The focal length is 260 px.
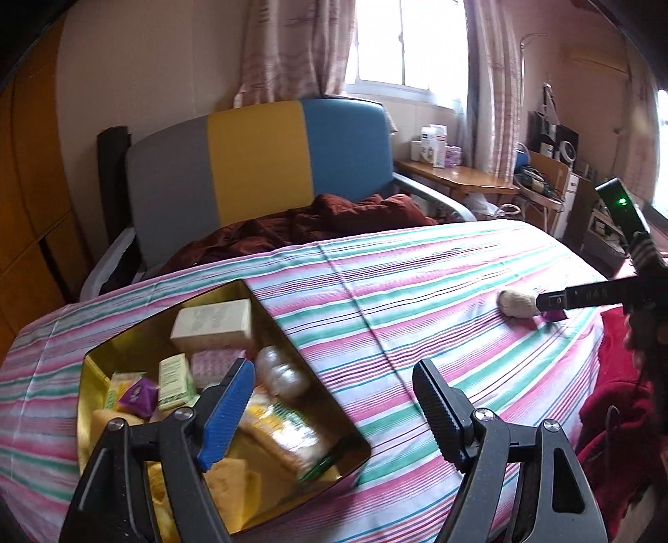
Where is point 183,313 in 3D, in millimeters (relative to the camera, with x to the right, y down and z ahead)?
(-185, 26, 282)

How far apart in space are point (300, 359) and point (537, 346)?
34.1 centimetres

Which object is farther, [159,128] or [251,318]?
[159,128]

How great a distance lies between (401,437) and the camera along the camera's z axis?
0.212 metres

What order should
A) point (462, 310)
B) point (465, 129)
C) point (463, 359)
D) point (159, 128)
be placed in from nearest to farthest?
point (463, 359) → point (462, 310) → point (159, 128) → point (465, 129)

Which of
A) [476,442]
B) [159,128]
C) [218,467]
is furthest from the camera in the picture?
[159,128]

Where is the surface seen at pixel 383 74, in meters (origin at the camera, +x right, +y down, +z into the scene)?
(0.292, -1.243, 1.053)

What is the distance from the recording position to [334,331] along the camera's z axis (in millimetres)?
330

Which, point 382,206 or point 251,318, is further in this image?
point 382,206

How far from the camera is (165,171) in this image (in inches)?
29.32

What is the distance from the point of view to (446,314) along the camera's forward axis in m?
0.351

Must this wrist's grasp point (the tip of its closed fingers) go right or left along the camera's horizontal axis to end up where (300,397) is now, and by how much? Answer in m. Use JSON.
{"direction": "left", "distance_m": 0.029}

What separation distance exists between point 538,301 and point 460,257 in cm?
29.7

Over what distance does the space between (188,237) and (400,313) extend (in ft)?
2.876

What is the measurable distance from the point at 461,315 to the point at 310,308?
0.225 meters

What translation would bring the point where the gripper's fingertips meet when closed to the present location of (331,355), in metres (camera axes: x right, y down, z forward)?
(0.000, 0.040, 0.167)

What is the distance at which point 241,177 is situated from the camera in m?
0.848

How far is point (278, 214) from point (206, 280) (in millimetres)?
561

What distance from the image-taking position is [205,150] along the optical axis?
2.518 ft

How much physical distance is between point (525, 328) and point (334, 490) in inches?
14.07

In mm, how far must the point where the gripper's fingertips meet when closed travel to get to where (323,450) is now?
109

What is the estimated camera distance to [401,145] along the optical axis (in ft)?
4.188

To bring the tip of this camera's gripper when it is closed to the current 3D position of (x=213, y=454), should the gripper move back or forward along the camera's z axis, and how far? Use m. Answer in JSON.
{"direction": "back", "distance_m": 0.066}

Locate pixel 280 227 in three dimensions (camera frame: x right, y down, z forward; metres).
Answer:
(-0.173, -0.216, 0.831)

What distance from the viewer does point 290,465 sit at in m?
0.168

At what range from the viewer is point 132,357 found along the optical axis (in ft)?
0.910

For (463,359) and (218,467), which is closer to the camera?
(218,467)
